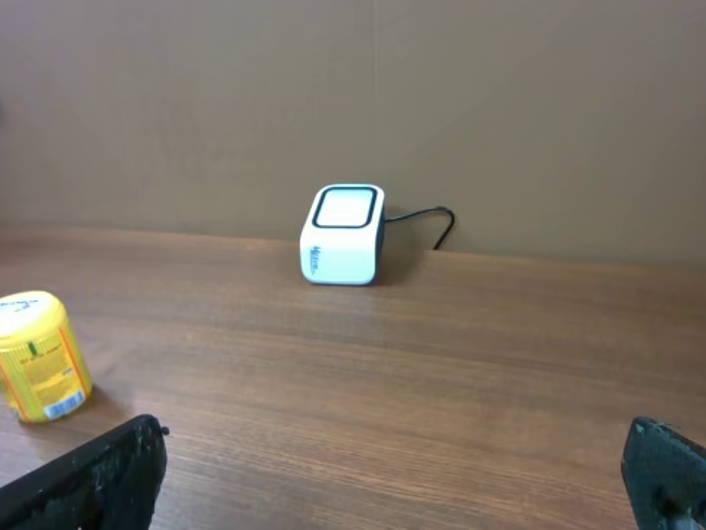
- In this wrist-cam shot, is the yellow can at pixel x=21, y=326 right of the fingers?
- no
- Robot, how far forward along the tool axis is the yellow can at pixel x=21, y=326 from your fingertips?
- 0.21 m
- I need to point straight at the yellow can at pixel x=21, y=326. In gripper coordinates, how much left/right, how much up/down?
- left 0.27 m; down 0.11 m
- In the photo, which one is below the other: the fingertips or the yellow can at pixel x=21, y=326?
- the fingertips
